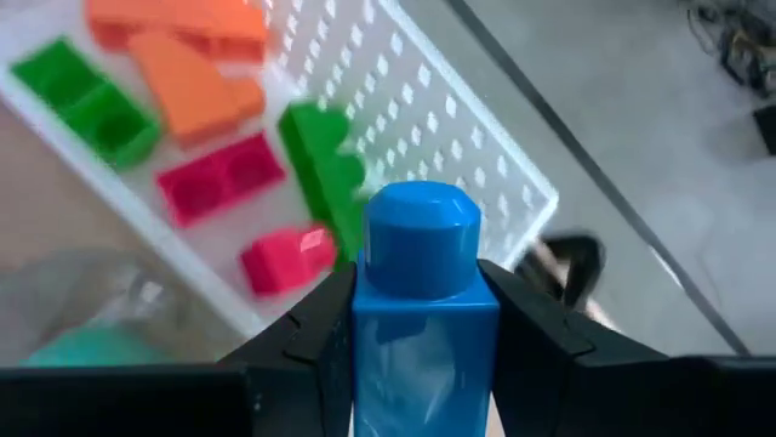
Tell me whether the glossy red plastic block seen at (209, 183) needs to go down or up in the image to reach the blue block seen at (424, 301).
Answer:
down
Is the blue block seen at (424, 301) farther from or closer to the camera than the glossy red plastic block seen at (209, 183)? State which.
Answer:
closer
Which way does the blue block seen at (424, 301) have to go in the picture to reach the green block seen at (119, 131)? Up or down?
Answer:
up
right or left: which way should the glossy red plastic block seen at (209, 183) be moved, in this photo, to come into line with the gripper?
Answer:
right
